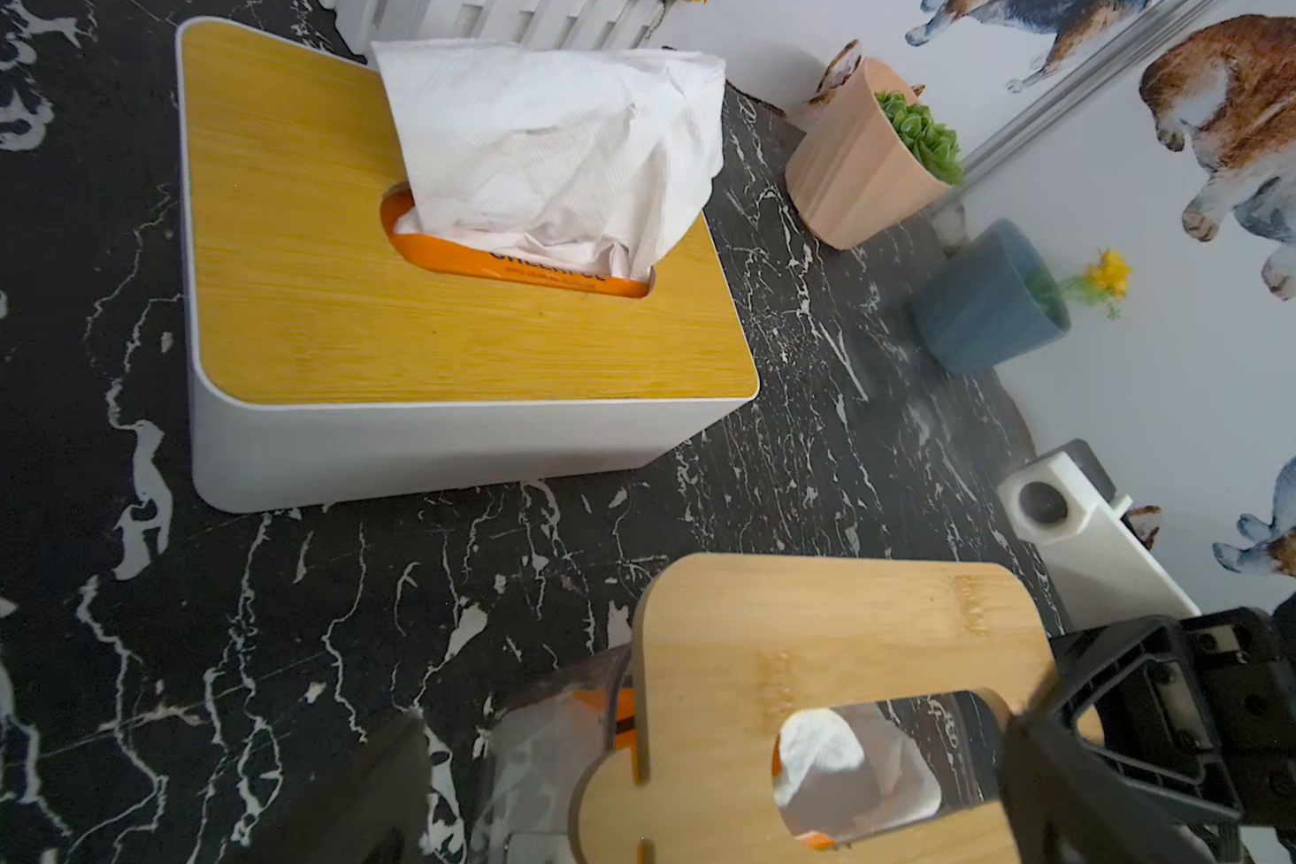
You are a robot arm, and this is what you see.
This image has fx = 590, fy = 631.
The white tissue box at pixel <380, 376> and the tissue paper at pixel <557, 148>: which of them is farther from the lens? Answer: The tissue paper
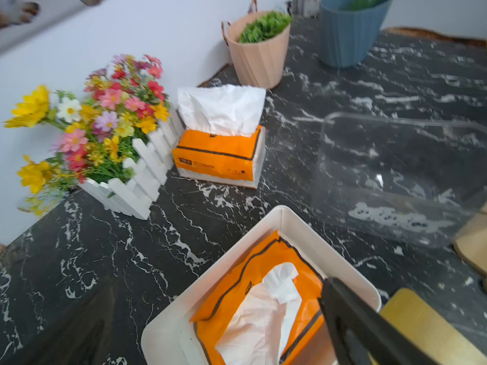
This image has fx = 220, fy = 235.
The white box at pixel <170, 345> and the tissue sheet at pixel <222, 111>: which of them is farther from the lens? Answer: The tissue sheet
